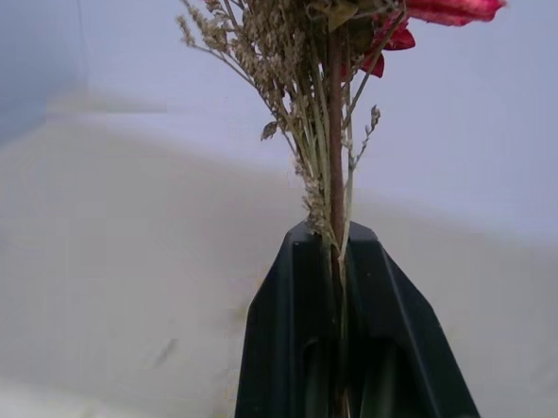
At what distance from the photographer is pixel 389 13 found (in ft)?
0.25

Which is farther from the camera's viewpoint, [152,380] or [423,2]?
[152,380]

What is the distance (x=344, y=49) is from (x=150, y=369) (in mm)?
264

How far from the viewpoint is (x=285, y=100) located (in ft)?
0.29

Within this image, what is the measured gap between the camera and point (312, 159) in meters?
0.08

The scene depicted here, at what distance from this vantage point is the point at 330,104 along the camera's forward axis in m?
0.08

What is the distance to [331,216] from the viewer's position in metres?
0.08

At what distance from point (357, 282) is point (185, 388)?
0.784 ft

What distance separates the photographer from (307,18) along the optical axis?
0.08 m

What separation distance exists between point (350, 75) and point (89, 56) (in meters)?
0.55

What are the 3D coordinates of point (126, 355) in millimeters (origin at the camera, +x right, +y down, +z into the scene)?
(-111, 108, 275)

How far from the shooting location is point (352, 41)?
8.1cm

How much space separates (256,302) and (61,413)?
230 mm

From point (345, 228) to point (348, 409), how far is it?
0.04 meters

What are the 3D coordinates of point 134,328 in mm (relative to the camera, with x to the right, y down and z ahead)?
(-114, 95, 298)

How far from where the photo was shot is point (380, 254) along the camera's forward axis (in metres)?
0.07

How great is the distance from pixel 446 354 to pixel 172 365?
0.843 feet

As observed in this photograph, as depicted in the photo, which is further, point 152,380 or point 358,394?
point 152,380

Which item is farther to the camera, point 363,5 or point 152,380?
point 152,380

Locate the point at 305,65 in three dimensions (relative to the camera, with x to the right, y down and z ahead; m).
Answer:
(0.006, -0.032, 0.084)

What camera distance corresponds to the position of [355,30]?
0.263 feet
